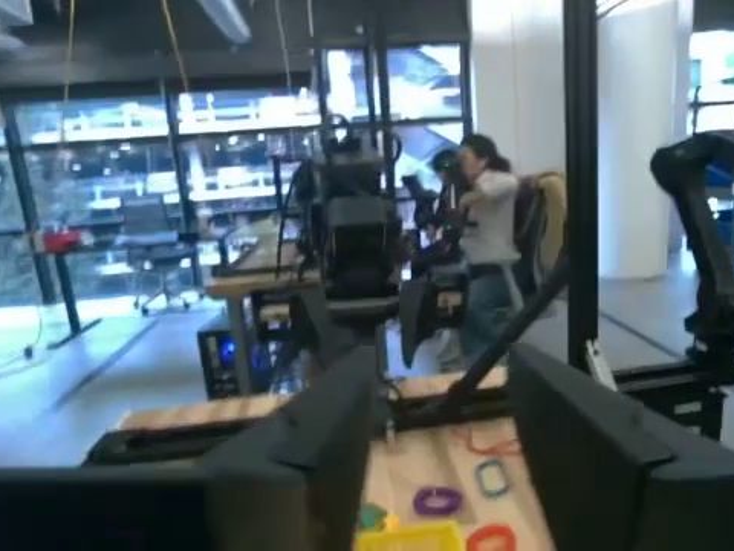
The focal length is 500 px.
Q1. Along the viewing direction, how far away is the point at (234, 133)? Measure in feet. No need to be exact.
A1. 14 feet

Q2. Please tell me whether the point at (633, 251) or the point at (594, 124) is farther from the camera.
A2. the point at (633, 251)

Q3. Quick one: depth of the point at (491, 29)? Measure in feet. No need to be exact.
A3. 14 feet

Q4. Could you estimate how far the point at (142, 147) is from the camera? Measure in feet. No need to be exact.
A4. 14 feet

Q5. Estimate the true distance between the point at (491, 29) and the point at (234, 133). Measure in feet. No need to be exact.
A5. 8 feet

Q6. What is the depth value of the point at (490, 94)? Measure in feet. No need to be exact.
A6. 14 feet

